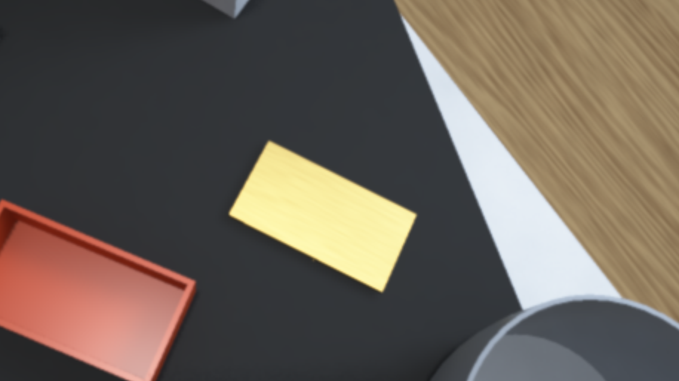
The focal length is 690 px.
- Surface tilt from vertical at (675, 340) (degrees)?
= 1
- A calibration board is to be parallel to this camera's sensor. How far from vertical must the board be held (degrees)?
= 69
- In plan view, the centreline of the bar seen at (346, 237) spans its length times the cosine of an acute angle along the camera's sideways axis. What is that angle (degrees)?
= 25
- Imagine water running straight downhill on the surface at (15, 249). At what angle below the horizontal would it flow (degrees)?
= 0
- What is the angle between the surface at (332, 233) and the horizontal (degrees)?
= 0
